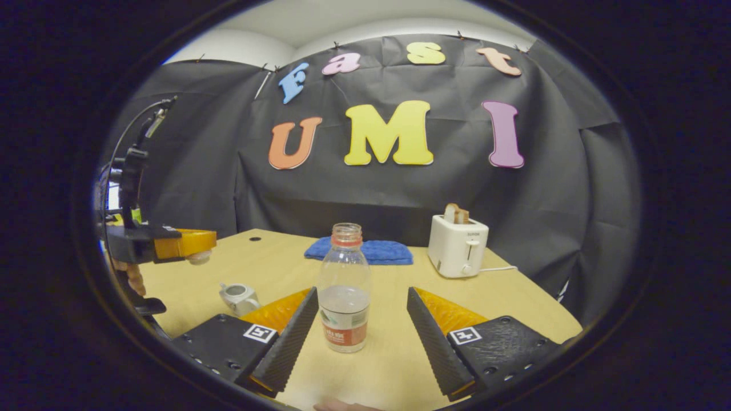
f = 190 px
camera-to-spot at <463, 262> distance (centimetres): 41.3
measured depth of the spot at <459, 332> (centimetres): 6.3
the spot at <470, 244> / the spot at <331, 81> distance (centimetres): 105.9
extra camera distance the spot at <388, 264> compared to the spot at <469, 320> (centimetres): 47.4
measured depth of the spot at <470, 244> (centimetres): 39.9
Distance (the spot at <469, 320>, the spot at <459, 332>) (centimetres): 2.2
